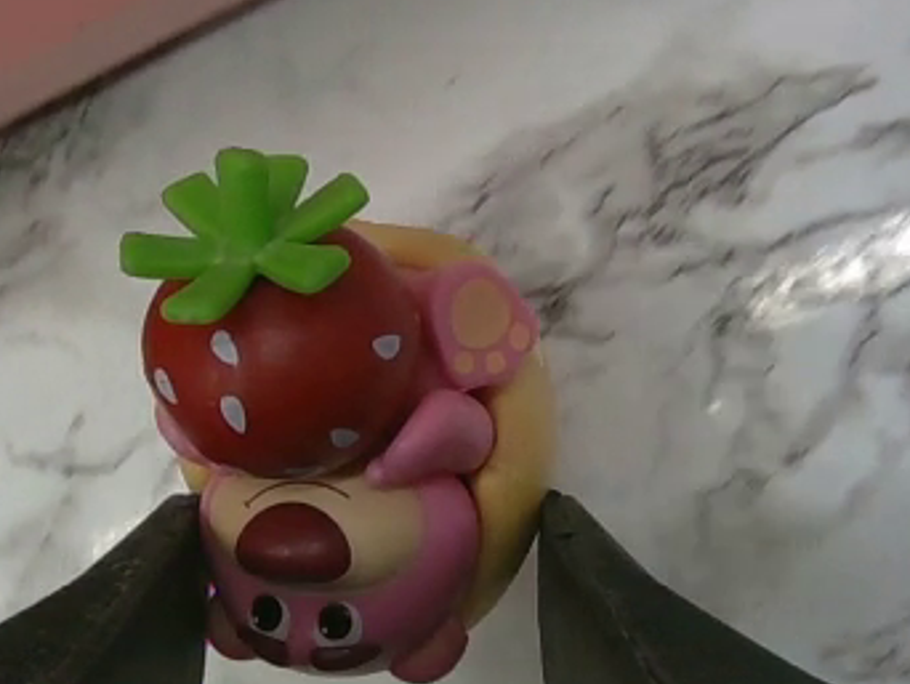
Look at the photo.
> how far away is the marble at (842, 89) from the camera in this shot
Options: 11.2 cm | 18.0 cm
18.0 cm
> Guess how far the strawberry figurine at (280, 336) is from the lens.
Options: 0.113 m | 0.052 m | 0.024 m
0.113 m
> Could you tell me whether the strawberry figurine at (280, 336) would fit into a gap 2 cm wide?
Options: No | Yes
No
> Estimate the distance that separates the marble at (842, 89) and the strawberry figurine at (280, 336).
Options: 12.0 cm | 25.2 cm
12.0 cm
